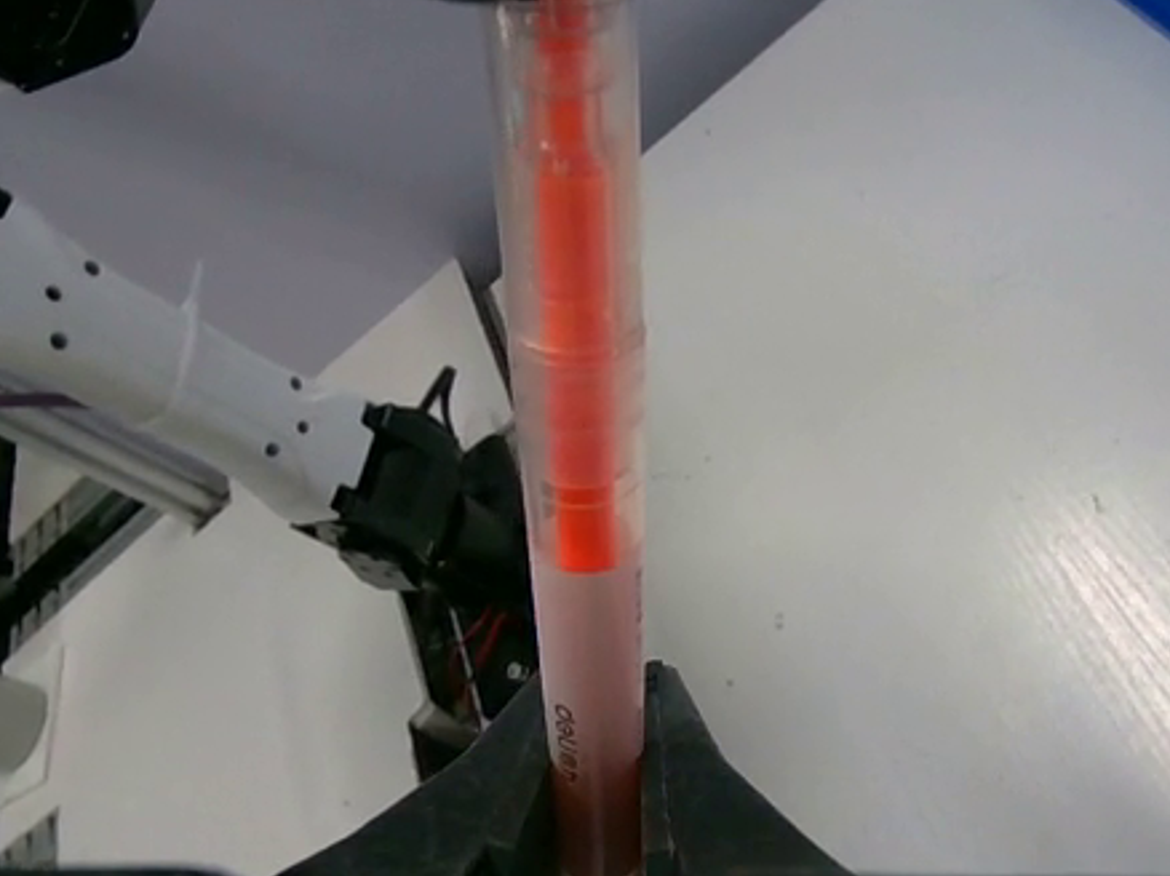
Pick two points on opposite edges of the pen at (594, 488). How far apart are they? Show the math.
Real size: about 1.1 cm
Endpoints: (524, 492), (639, 487)
Size in the image = sqrt((639 - 524)^2 + (492 - 487)^2) = 115 px
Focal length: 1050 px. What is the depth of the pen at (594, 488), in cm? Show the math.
Distance from the camera = focal length * real size / size in the image = 1050 * 1.1 / 115 = 10.0 cm
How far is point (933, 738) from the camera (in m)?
0.47
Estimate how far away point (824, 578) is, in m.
0.53
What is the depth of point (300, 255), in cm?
77.1
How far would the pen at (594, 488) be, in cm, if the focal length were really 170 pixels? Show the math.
Distance from the camera = focal length * real size / size in the image = 170 * 1.1 / 115 = 1.6 cm
